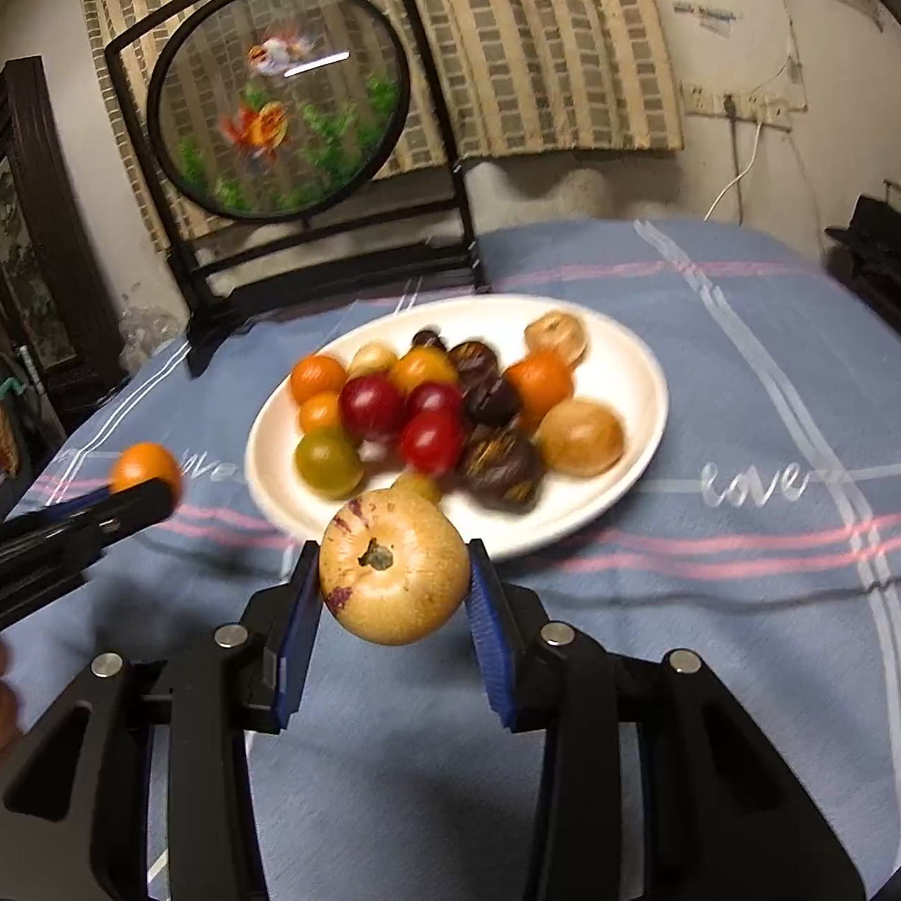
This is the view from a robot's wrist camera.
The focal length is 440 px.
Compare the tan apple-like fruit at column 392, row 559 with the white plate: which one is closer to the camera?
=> the tan apple-like fruit
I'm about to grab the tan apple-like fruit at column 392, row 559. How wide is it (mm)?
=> 39 millimeters
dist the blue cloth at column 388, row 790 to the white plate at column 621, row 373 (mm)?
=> 256 millimeters
